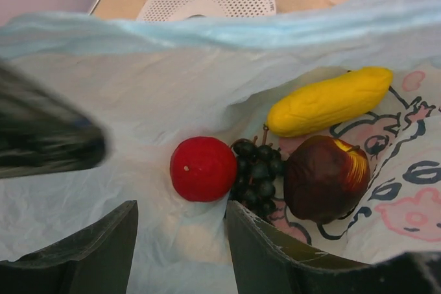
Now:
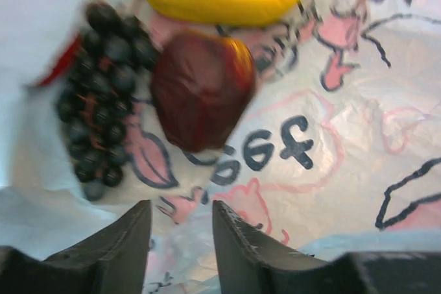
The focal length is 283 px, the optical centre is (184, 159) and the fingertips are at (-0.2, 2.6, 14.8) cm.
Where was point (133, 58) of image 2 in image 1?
[270, 172]
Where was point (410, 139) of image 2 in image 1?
out of view
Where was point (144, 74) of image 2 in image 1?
[279, 181]
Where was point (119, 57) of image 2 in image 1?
[260, 175]
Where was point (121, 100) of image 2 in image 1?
[266, 202]
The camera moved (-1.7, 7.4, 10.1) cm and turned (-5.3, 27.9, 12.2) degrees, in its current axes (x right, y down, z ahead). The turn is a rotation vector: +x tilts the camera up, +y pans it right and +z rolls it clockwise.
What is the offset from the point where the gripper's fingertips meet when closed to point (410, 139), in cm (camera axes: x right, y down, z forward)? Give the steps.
Match in image 1: out of view, so can't triangulate
Estimated depth ~ 24.0 cm
Right of the camera ~ 19.5 cm
Down from the camera ~ -1.8 cm
Offset = (right, down, depth) - fingertips = (19.5, -1.8, 24.0) - (-0.2, 2.6, 14.8) = (19.7, -4.4, 9.2) cm
Between the fingers? no
